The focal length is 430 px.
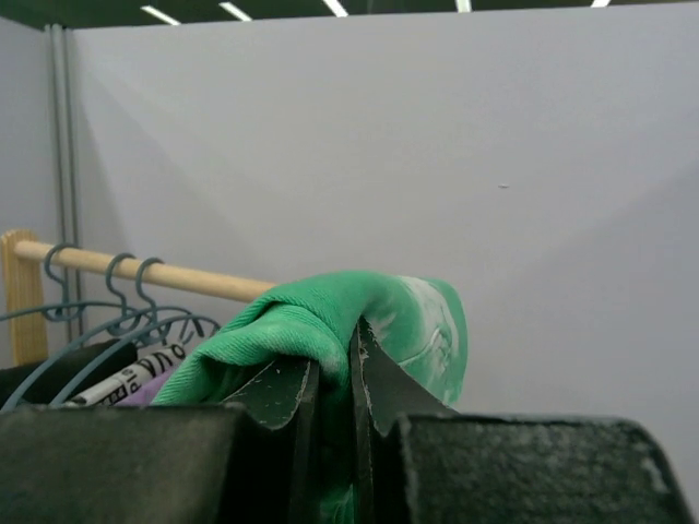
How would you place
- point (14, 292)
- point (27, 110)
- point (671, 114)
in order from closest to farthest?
point (671, 114) → point (14, 292) → point (27, 110)

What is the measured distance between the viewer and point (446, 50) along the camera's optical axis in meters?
0.59

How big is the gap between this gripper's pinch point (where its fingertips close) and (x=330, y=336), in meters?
0.04

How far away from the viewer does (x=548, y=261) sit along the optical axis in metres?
0.60

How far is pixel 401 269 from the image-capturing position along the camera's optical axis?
2.186 ft

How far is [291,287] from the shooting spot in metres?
0.12

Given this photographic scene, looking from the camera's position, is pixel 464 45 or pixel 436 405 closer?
pixel 436 405

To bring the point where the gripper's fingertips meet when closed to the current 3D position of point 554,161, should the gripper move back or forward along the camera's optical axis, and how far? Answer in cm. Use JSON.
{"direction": "forward", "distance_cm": 42.6}

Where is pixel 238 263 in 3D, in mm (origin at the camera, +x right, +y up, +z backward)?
(-194, 4, -752)

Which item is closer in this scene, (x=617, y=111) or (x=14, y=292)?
(x=617, y=111)

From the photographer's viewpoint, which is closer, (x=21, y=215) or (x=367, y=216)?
(x=367, y=216)

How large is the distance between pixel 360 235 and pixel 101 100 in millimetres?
550

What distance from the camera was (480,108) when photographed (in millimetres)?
591

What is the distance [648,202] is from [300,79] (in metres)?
0.52

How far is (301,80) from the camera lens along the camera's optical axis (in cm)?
66.0

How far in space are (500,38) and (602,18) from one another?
0.397 feet

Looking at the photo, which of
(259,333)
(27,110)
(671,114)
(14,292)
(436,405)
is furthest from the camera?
(27,110)

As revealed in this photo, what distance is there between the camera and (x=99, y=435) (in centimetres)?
3.3

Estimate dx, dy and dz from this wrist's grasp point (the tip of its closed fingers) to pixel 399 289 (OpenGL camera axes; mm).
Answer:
(23, 11, -18)

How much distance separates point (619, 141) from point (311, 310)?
23.14 inches

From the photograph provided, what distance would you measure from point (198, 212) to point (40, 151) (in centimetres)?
32.6

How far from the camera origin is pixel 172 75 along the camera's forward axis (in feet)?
2.39

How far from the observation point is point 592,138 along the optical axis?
1.825ft

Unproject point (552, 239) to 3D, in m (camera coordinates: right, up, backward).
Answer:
(0.282, 0.036, -0.592)

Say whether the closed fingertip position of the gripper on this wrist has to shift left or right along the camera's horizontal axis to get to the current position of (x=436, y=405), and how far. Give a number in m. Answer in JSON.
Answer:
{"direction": "right", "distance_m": 0.019}

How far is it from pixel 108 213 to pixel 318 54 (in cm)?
50.3

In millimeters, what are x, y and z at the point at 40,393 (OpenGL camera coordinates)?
(-400, -166, -549)
